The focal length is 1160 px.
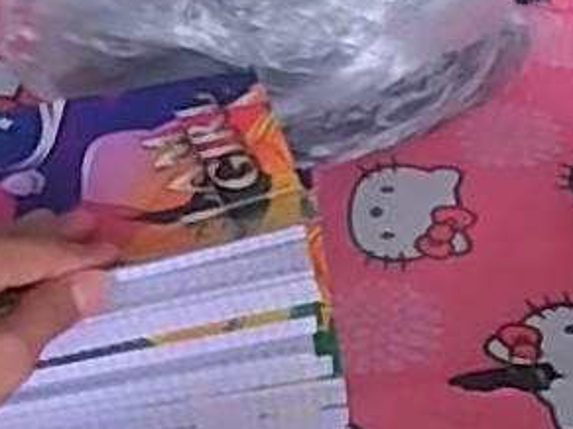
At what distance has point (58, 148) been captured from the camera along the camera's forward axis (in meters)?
0.595

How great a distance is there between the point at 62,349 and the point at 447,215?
267 millimetres

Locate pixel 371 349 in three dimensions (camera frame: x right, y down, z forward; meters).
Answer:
(0.046, 0.072, 0.631)

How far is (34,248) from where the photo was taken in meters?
0.489

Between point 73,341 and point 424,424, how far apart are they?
184 mm

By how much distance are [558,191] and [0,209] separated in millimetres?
325

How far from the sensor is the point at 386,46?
0.659 m

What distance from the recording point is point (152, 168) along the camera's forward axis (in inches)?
22.92

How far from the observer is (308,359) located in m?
0.531

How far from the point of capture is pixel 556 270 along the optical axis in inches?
25.92

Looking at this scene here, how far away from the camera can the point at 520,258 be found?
2.187ft

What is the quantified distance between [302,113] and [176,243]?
7.09 inches

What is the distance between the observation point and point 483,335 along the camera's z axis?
24.76 inches

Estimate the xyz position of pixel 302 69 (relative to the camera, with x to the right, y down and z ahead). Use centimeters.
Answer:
(0.9, -8.3, 67.0)

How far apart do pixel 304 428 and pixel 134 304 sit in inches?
4.15

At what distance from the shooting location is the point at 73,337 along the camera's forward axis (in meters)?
0.514

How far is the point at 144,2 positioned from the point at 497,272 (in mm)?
250

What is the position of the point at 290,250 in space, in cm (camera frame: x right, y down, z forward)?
(0.2, 1.6, 52.1)
